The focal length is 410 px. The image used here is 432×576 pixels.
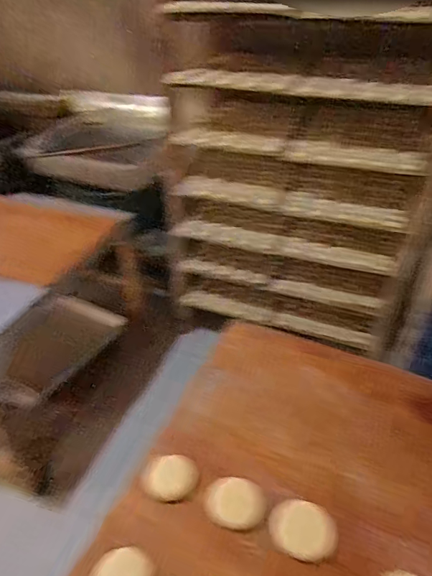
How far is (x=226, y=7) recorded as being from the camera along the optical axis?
4.232ft

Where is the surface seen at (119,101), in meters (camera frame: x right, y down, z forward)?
(-0.492, -0.950, 2.099)

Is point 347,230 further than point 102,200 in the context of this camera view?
No

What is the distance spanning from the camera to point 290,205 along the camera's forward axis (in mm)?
1638

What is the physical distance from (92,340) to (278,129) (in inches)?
43.62

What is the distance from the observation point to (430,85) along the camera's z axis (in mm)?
1210

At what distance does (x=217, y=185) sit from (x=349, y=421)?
4.108ft

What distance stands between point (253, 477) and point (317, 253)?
1.199 meters

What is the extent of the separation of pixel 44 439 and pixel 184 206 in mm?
1118

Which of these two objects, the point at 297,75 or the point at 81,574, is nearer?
the point at 81,574

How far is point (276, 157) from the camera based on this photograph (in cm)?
158.1

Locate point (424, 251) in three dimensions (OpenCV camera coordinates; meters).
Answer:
(0.709, -0.126, 1.400)

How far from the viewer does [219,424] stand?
630mm

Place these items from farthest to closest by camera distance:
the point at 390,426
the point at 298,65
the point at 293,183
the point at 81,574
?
the point at 293,183, the point at 298,65, the point at 390,426, the point at 81,574

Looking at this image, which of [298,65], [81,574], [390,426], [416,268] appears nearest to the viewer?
[81,574]

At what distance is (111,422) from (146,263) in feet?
2.613

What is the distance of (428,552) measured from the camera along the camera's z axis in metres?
0.529

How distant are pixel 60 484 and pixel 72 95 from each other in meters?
1.757

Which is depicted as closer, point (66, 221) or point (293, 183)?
point (293, 183)

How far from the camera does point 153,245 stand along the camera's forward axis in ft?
6.506

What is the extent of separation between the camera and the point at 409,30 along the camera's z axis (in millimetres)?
1159

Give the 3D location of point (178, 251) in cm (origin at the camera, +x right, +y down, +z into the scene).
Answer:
(-16.9, -16.6, 184.8)

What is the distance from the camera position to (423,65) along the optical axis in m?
1.188
